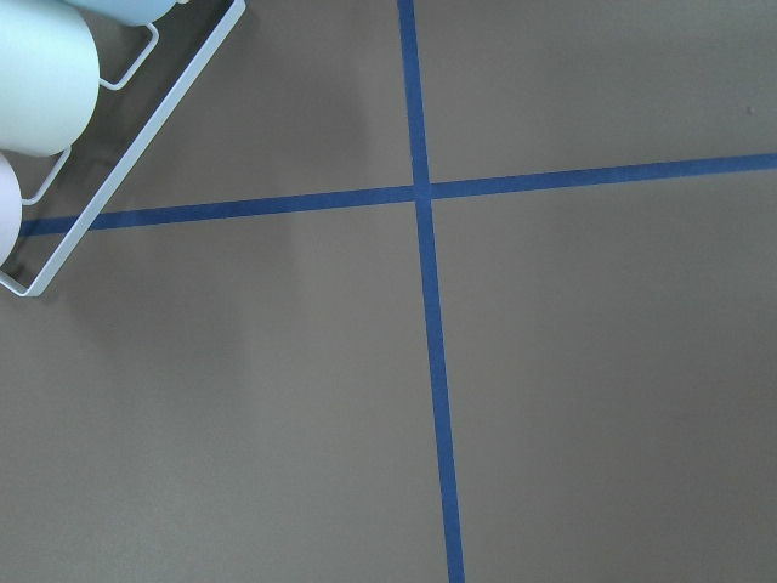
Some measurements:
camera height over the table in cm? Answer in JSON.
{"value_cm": 34.2}
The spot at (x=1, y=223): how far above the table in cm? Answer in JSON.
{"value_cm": 8.9}
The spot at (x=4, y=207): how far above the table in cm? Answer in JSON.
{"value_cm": 8.9}
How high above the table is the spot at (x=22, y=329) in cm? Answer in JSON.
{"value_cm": 0.0}
